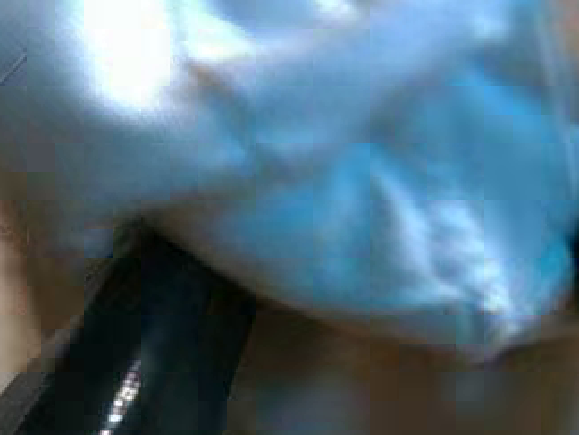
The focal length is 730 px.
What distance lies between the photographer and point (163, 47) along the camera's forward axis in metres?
0.07

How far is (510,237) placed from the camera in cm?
7.8

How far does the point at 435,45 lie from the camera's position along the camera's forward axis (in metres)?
0.07

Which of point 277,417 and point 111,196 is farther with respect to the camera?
point 277,417

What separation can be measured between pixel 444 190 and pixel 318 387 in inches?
1.30

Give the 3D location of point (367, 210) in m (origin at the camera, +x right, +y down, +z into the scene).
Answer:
(0.008, -0.001, 0.072)

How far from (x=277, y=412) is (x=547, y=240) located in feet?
0.14

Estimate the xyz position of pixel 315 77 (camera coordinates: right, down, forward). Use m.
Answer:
(0.003, -0.013, 0.068)

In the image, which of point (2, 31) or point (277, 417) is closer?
point (2, 31)

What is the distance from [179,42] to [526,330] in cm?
4.9

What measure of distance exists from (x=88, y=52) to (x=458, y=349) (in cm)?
4.8

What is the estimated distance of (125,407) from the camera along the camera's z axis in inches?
2.44

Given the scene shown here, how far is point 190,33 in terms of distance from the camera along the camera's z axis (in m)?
0.07

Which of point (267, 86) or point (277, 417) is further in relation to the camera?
point (277, 417)

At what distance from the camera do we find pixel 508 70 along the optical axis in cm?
7.7

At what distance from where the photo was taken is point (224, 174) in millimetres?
66

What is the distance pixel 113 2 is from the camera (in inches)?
2.69

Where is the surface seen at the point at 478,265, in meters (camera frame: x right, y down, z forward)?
(0.020, 0.005, 0.075)

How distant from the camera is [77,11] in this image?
2.60 inches
